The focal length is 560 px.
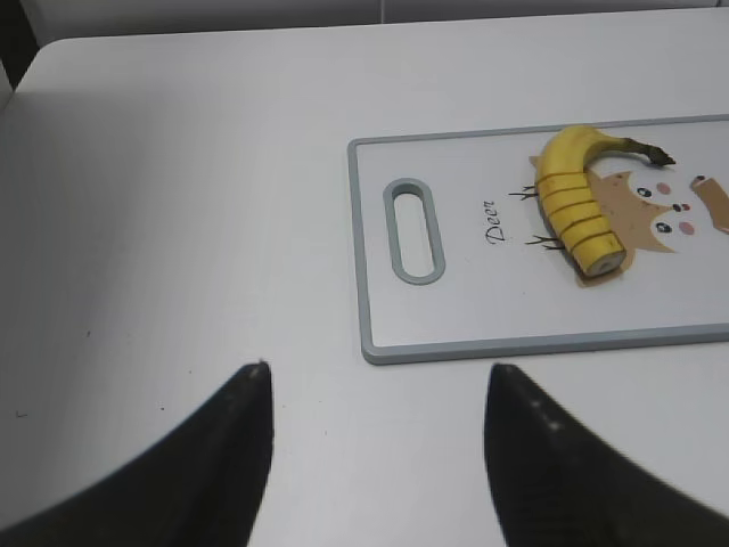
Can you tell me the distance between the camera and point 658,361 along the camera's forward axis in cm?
37.5

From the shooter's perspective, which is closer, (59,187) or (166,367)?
(166,367)

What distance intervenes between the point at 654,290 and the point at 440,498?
215 millimetres

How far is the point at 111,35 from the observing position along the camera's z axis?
66.7 cm

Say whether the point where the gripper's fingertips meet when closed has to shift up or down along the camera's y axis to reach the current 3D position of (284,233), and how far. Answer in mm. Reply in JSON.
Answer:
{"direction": "up", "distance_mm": 51}

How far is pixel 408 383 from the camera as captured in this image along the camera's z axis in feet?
1.202

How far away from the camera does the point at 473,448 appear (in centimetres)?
33.8

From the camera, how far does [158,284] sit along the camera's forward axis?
0.417m

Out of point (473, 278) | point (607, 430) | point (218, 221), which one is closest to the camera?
point (607, 430)

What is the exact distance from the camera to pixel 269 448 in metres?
0.116

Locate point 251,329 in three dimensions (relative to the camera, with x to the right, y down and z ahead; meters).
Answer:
(-0.082, 0.052, 0.392)

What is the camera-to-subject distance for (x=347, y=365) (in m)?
0.374

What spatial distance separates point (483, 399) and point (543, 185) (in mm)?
180

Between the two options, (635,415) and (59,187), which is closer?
(635,415)

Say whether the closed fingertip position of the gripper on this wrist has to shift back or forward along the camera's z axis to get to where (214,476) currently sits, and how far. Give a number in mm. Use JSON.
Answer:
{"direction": "back", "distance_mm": 37}

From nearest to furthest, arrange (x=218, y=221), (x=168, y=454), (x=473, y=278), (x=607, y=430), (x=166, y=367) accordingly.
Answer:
(x=168, y=454) → (x=607, y=430) → (x=166, y=367) → (x=473, y=278) → (x=218, y=221)

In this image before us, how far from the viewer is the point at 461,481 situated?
0.326 m

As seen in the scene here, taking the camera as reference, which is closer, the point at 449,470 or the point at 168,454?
the point at 168,454

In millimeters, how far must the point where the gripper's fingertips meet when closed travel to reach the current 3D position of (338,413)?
243

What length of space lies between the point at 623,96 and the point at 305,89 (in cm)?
31.2

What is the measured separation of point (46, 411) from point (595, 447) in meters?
0.367

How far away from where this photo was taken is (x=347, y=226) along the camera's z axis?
1.479 feet

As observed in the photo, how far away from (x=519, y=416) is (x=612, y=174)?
0.430 meters

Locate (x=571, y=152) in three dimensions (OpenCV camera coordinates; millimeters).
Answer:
(162, -83, 451)

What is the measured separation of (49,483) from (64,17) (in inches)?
21.36

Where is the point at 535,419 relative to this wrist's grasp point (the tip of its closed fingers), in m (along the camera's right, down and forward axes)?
(0.025, -0.006, -0.028)

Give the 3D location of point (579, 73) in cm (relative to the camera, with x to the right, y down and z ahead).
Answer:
(21.4, -18.6, 57.4)
